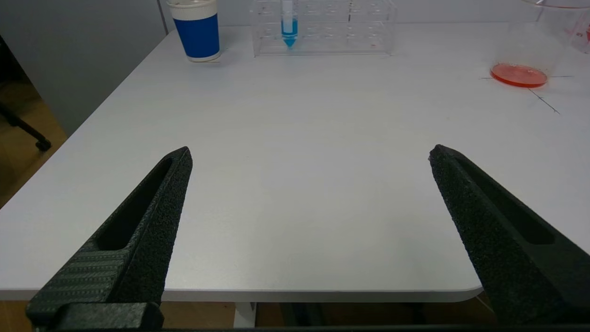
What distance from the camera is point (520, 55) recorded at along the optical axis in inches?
15.97

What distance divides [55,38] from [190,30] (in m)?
0.55

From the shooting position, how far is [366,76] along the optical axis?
451 millimetres

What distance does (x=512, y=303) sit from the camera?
76 millimetres

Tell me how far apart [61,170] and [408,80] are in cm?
44.7

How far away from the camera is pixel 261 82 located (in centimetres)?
44.7

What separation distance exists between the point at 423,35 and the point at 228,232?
0.54 metres

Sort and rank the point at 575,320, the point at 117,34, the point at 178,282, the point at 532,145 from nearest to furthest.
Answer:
the point at 575,320 → the point at 178,282 → the point at 532,145 → the point at 117,34

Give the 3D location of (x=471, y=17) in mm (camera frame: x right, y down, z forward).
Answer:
(380, -319, 648)

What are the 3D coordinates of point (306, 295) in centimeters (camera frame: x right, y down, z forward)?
(0.8, 9.0, 21.1)

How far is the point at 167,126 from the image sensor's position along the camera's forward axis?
0.37 m

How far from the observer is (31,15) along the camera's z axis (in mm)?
728

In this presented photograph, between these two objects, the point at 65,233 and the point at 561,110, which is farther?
the point at 561,110

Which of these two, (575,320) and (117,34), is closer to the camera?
(575,320)

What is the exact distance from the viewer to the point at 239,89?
43.1 cm

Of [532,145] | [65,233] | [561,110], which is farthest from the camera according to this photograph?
[561,110]

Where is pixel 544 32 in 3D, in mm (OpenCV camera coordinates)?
(307, -164, 372)

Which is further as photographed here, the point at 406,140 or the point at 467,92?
the point at 467,92

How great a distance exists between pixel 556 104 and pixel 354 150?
0.27m

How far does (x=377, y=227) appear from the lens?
24.9 cm

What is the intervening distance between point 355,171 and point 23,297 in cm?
28.8

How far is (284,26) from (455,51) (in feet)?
0.97

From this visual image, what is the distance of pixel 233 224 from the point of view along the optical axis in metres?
0.25
